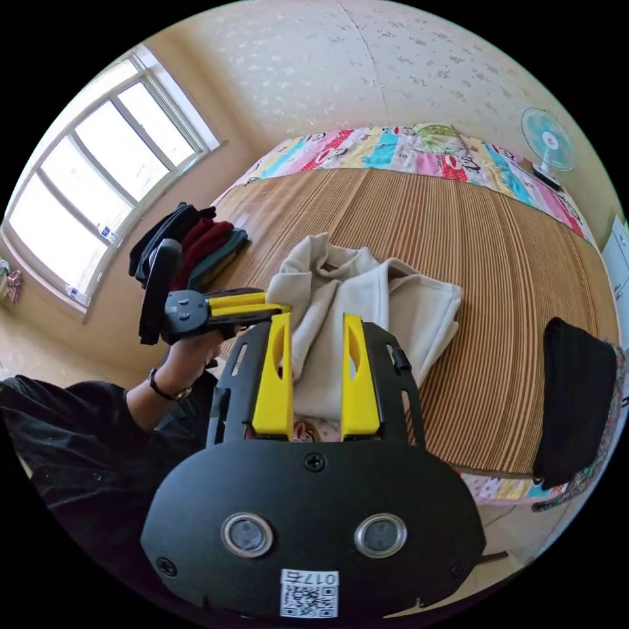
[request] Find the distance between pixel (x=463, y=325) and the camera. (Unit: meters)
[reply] 0.268 m
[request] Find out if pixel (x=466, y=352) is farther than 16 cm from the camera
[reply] yes
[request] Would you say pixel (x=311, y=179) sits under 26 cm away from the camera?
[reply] no
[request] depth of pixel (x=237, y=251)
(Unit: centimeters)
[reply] 55.9 cm
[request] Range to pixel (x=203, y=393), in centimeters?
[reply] 44.2 cm
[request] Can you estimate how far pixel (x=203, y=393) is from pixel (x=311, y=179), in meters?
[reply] 0.871 m
